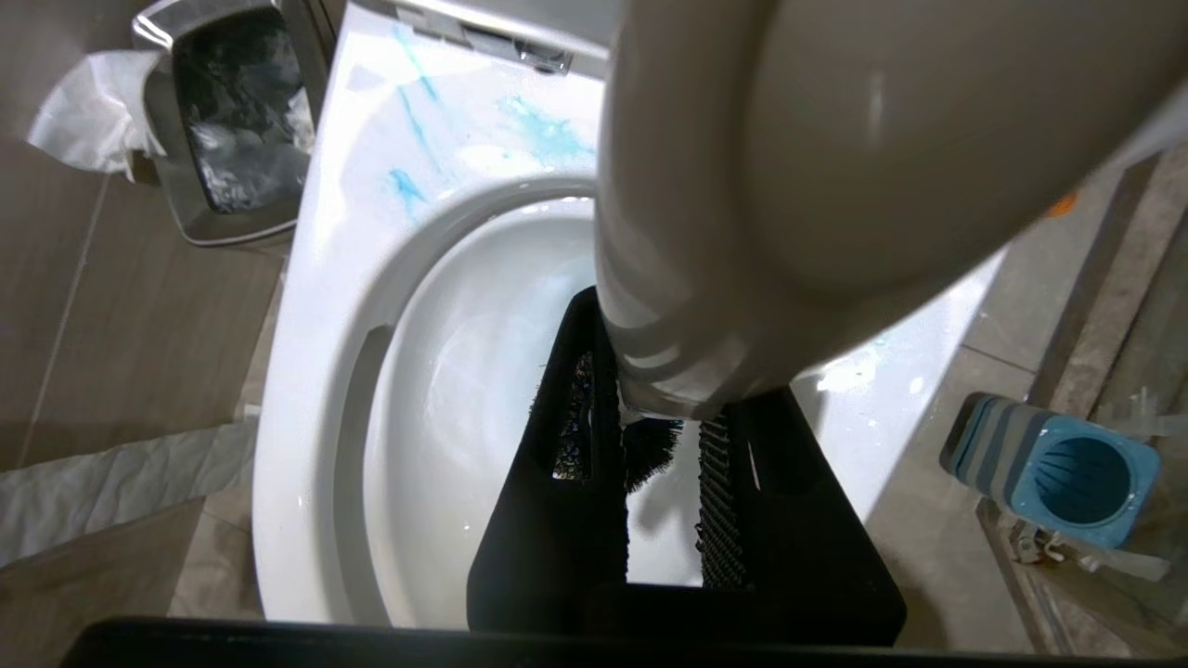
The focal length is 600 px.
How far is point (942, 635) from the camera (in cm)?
71.2
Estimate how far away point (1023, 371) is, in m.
0.690
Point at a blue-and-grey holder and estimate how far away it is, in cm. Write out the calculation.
Pixel: (1062, 469)
Opposite edges: (1027, 519), (1068, 416)
Size in pixels = sqrt((1068 - 1027)^2 + (519 - 416)^2) = 111 px
True size ≈ 10.1 cm
Depth = focal length * true size / size in pixels = 600 * 10.1 / 111 = 54.6 cm
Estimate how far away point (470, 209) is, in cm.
36.8
